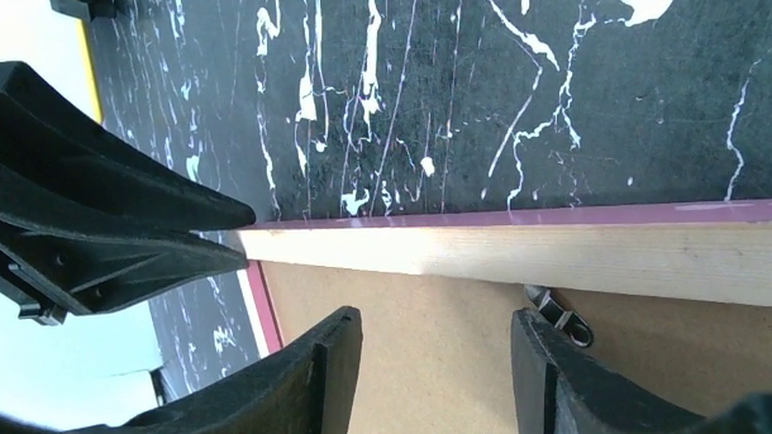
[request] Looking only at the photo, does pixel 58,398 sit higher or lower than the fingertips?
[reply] lower
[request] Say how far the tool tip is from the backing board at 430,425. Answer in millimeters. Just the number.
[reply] 78
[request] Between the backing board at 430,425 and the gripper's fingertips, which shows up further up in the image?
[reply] the gripper's fingertips
